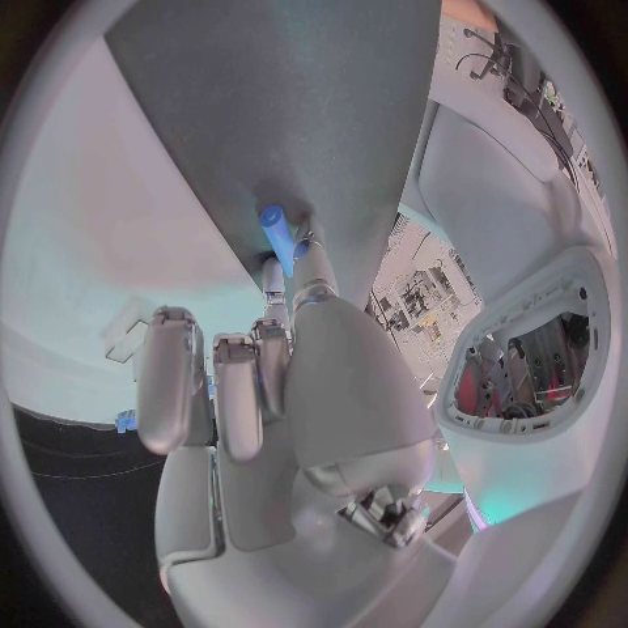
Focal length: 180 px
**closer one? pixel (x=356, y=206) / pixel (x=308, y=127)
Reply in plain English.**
Pixel (x=308, y=127), it seems.

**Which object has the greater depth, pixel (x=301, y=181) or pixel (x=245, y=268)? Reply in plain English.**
Pixel (x=245, y=268) is the more distant one.

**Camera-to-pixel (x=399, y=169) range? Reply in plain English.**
Approximately 0.111 m.

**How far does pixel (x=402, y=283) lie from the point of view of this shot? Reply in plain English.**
Its depth is about 2.573 m.

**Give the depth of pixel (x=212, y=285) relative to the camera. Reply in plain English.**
I'd estimate 0.113 m.

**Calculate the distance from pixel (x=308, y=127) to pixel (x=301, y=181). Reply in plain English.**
0.026 m or so.

